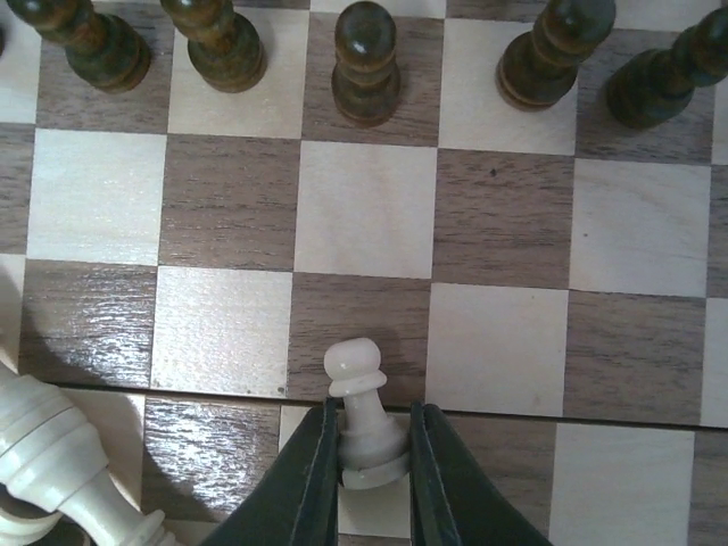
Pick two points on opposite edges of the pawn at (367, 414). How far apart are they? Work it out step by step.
Real size ≈ 2.8 cm
Endpoints: (356, 339), (378, 486)
Size in the image = √((378 − 356)² + (486 − 339)²) = 149 px
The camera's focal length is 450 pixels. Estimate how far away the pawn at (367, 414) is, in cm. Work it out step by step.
Distance = focal length × real size / size in the image = 450 × 2.8 / 149 = 8.5 cm
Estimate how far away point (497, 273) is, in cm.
9.8
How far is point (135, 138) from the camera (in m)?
0.100
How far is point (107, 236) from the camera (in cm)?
10.0
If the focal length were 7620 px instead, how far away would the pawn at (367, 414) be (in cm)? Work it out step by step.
Distance = focal length × real size / size in the image = 7620 × 2.8 / 149 = 143.2 cm
